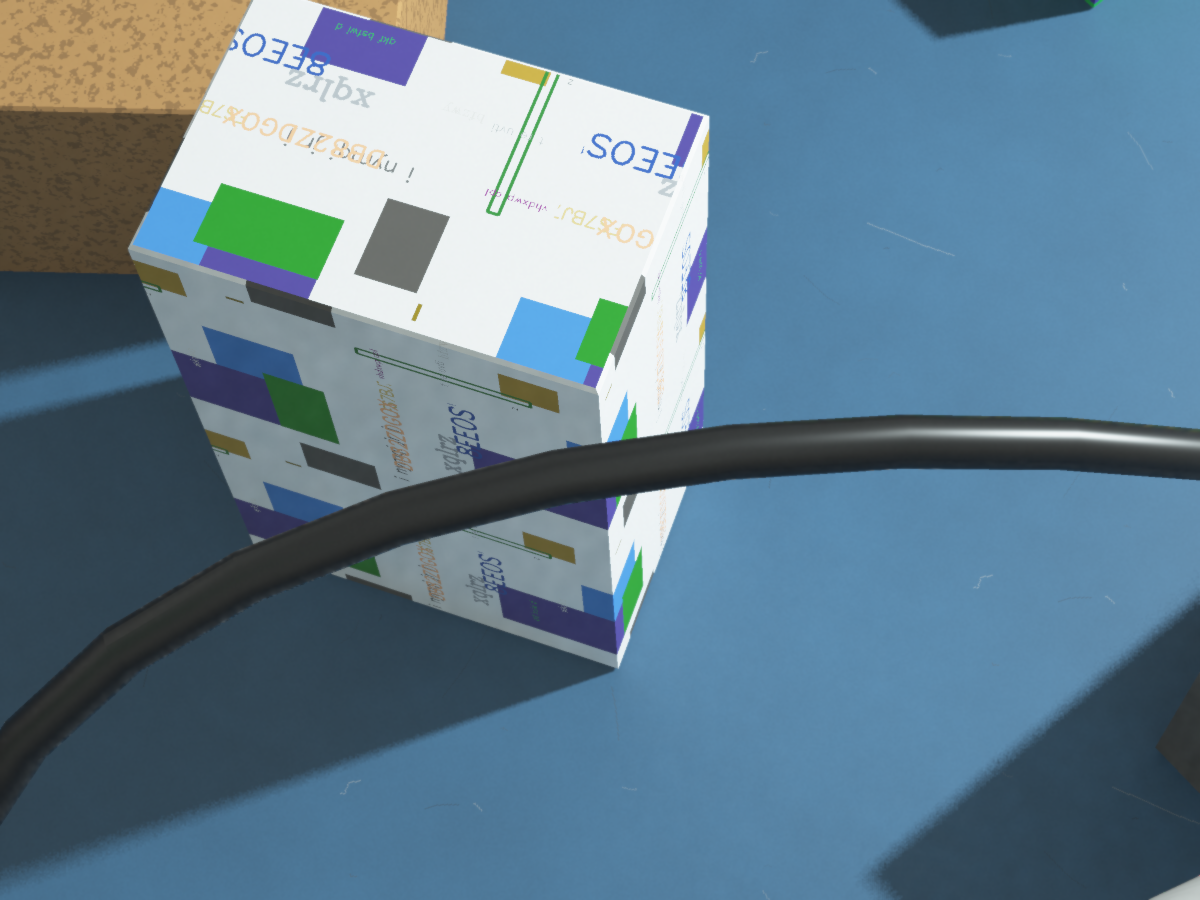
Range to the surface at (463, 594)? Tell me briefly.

Close to 56.2 cm.

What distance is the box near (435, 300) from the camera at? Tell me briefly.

44.3 cm from the camera.

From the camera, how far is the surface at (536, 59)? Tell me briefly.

About 64.2 cm from the camera.

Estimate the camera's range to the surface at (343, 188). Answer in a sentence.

The camera is 45.4 cm from the surface at (343, 188).

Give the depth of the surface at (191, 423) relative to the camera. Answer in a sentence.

It's about 60.1 cm away.

